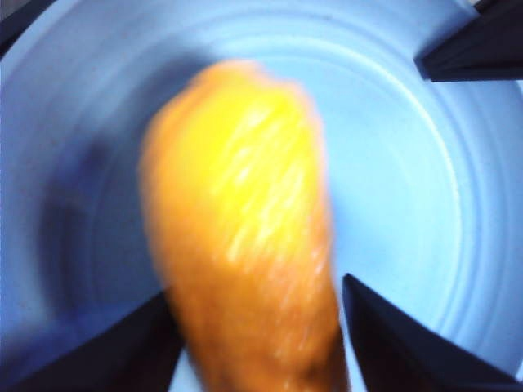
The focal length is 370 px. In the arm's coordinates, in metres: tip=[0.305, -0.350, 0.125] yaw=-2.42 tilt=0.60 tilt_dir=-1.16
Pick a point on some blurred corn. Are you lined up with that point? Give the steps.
Blurred corn: at (246, 236)
Spot straight below the gripper: (270, 285)
Error right in the picture ~ -0.012 m
Error up in the picture ~ 0.013 m
Picture right, in the arm's axes = (cos(yaw), sin(yaw)) = (cos(-2.42), sin(-2.42)) = (-0.751, -0.661)
Picture up, in the arm's axes = (-sin(yaw), cos(yaw)) = (0.661, -0.751)
Move = error right * picture right + error up * picture up = -0.012 * (-0.751, -0.661) + 0.013 * (0.661, -0.751) = (0.018, -0.002) m
Target = tip + move = (0.305, -0.350) + (0.018, -0.002) = (0.323, -0.352) m
Distance to move = sqrt(0.018**2 + (-0.002)**2) = 0.018 m
Lined up (within 0.02 m)? 0.018 < 0.02, so yes
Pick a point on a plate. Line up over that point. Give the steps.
Plate: at (426, 204)
Spot straight below the gripper: (270, 285)
Error right in the picture ~ 0.076 m
Error up in the picture ~ 0.033 m
Picture right, in the arm's axes = (cos(yaw), sin(yaw)) = (cos(-2.42), sin(-2.42)) = (-0.751, -0.661)
Picture up, in the arm's axes = (-sin(yaw), cos(yaw)) = (0.661, -0.751)
Move = error right * picture right + error up * picture up = 0.076 * (-0.751, -0.661) + 0.033 * (0.661, -0.751) = (-0.035, -0.075) m
Target = tip + move = (0.305, -0.350) + (-0.035, -0.075) = (0.270, -0.425) m
Distance to move = sqrt((-0.035)**2 + (-0.075)**2) = 0.083 m
Lined up before moving (within 0.02 m)? 0.083 >= 0.02, so no
